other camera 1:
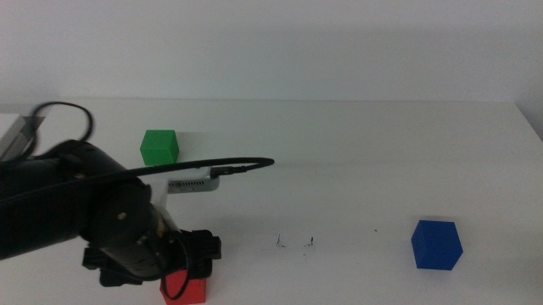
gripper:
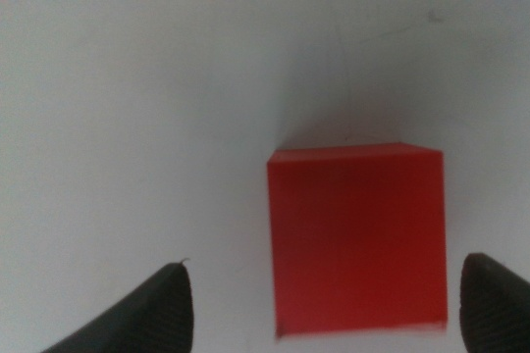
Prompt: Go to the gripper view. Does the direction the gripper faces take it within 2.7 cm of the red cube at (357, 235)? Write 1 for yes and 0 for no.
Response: 1

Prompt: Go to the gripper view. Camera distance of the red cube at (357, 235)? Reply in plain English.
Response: About 12.2 cm from the camera.

